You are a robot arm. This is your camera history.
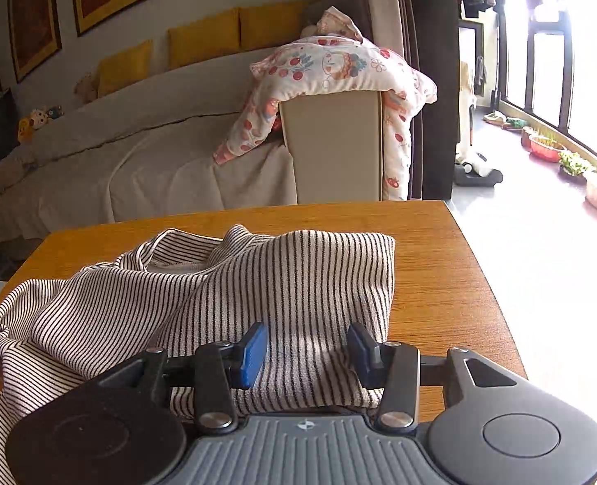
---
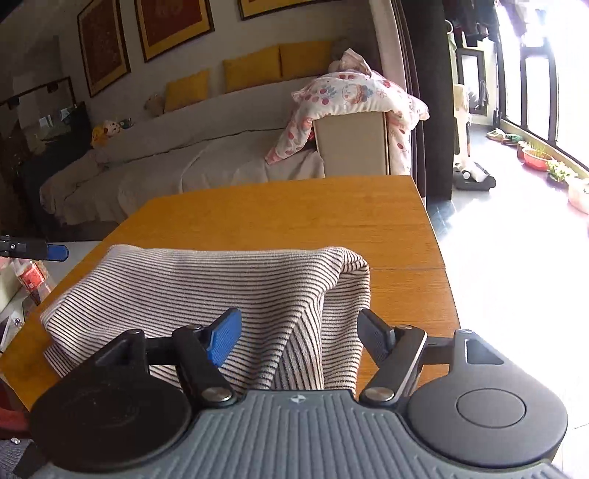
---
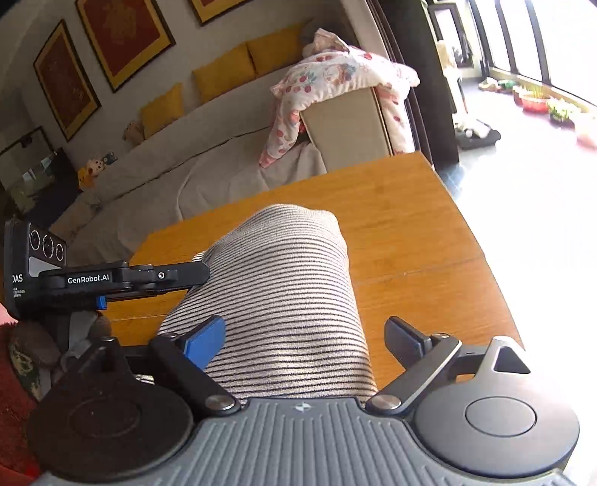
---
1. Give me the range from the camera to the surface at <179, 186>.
~117 cm
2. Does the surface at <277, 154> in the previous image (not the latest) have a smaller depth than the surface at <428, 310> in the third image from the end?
No
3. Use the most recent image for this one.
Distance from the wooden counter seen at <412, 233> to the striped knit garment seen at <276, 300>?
~18 cm
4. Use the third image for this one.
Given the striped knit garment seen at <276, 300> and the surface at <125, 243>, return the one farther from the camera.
The surface at <125, 243>
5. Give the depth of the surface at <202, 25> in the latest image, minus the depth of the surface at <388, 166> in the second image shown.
41 cm
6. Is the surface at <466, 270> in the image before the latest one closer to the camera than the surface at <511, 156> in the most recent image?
Yes
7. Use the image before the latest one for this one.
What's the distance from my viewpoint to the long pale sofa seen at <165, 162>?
~137 cm
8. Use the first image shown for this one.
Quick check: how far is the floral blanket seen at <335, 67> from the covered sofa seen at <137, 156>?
~75 cm
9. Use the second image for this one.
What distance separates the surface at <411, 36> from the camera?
~88 cm
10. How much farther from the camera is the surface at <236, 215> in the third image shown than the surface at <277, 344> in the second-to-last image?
32 cm
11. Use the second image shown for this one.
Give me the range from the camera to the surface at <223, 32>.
~138 cm
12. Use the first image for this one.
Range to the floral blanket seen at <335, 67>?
~58 cm
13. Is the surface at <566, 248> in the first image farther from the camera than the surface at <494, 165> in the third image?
No
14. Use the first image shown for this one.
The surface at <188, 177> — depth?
~81 cm
